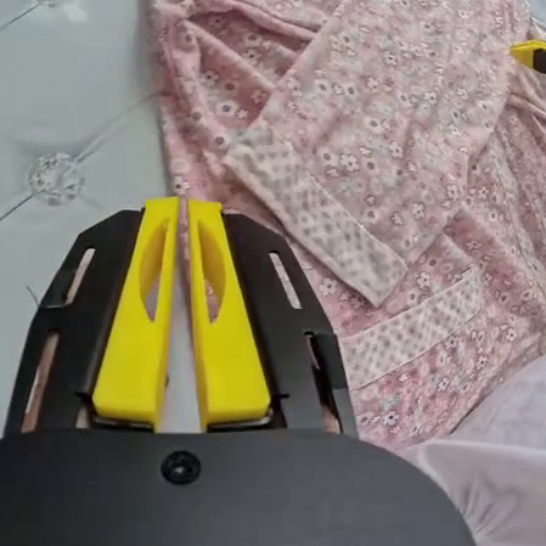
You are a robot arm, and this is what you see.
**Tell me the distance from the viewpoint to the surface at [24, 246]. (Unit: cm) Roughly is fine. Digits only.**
15

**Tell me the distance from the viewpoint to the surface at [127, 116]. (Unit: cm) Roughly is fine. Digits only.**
17

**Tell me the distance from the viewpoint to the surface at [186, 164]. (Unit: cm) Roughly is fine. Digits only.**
18

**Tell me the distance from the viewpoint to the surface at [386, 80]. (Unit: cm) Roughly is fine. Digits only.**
22

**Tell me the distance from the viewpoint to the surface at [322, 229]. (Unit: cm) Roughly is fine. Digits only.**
21

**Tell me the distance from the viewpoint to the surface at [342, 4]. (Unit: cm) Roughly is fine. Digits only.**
20

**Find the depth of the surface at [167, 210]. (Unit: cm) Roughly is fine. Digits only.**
11

